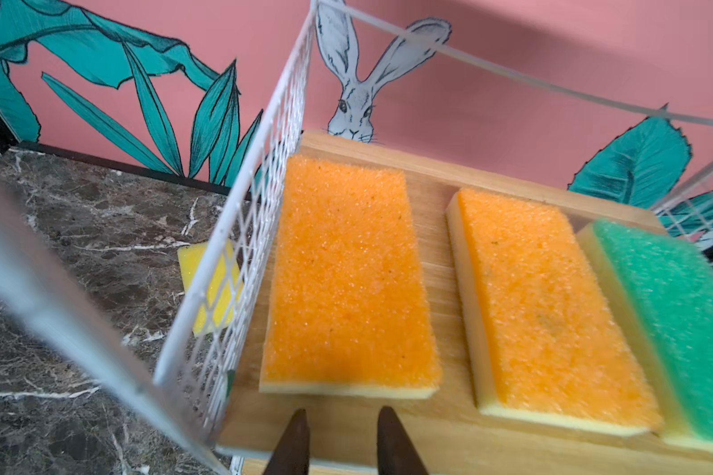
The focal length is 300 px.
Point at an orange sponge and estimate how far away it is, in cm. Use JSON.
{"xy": [350, 341], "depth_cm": 11.8}
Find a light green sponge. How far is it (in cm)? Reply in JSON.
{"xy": [679, 301], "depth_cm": 16.1}
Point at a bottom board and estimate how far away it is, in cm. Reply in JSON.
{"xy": [470, 445], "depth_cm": 12.1}
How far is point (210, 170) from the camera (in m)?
0.506
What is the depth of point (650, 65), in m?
0.347
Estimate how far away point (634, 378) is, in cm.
12.7
